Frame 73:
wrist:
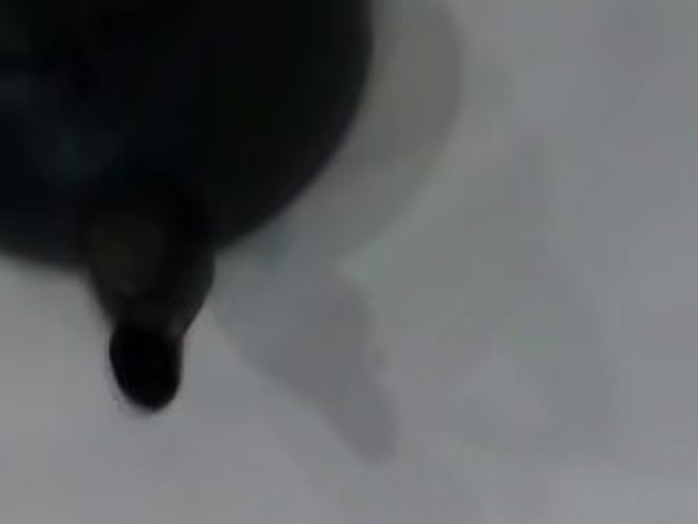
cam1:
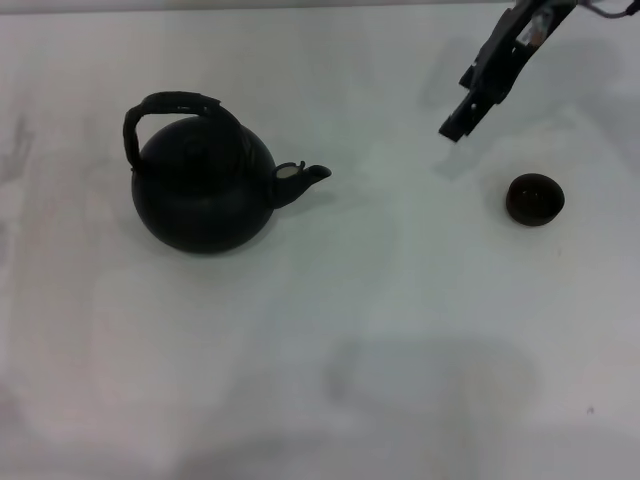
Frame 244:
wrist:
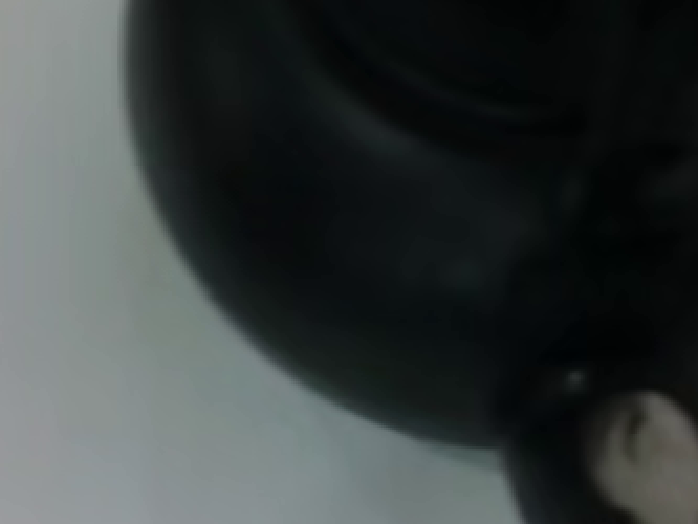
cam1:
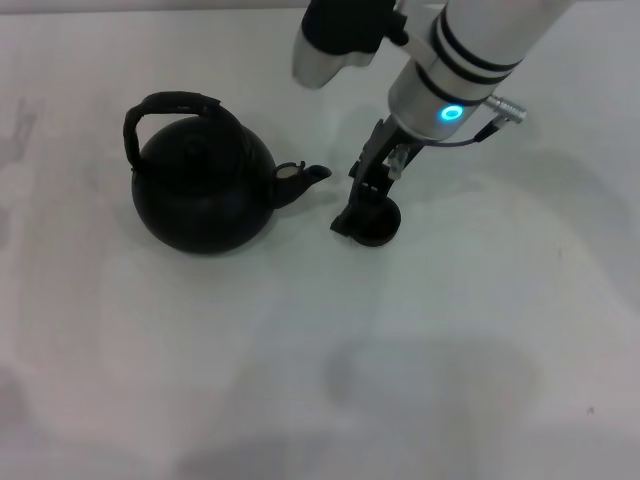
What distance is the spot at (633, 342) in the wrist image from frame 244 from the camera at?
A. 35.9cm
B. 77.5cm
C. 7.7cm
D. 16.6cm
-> D.
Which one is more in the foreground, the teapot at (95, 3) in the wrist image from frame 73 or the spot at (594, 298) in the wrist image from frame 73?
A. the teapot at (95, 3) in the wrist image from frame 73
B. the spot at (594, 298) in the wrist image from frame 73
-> A.
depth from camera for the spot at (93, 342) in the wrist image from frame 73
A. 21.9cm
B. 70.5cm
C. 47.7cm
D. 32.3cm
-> D.
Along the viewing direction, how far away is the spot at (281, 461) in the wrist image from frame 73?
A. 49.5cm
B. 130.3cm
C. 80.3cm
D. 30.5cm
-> D.
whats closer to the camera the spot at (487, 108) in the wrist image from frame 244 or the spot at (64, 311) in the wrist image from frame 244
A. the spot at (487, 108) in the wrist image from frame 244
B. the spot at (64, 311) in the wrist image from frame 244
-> A.
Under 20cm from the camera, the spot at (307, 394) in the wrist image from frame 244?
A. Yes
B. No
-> B.
